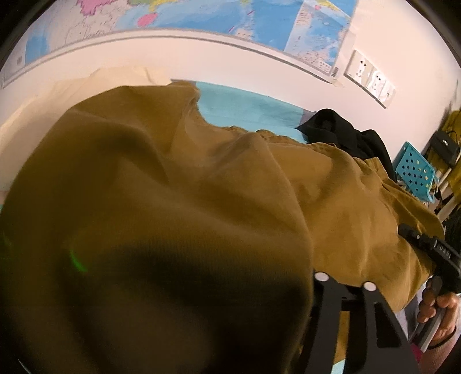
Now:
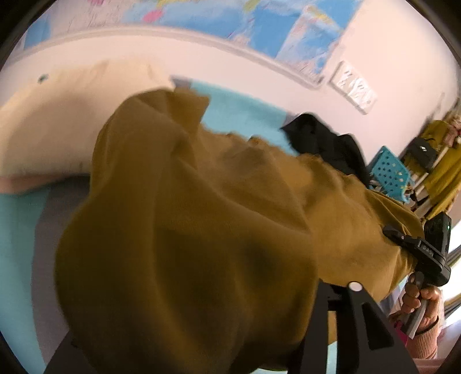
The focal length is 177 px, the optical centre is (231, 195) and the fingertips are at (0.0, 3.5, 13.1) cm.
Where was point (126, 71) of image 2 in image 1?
[115, 76]
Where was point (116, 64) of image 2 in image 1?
[109, 71]
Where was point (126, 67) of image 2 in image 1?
[118, 72]
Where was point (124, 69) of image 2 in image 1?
[116, 75]
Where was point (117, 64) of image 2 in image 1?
[109, 70]
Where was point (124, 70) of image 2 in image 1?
[115, 75]
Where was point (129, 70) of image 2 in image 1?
[118, 76]
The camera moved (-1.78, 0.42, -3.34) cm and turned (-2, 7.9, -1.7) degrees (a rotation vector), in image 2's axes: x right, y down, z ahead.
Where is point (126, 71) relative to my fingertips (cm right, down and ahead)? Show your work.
Match in image 1: (115, 76)
Lens distortion: too large to triangulate
Depth ≈ 14.7 cm
Right of the camera ≈ -12.7 cm
Down from the camera ≈ -15.2 cm
From the fingertips = (right, down, depth) - fingertips = (-12.7, -15.2, 14.7) - (0.0, 3.5, 13.1) = (-12.7, -18.7, 1.6) cm
Would closing now pinch that exact spot? no
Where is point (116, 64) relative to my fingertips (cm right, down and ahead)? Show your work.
Match in image 1: (109, 71)
Lens distortion: too large to triangulate
Depth ≈ 13.8 cm
Right of the camera ≈ -14.2 cm
Down from the camera ≈ -16.2 cm
From the fingertips = (right, down, depth) - fingertips = (-14.2, -16.2, 13.8) - (0.0, 3.5, 13.1) = (-14.2, -19.7, 0.7) cm
Would closing now pinch that exact spot? no
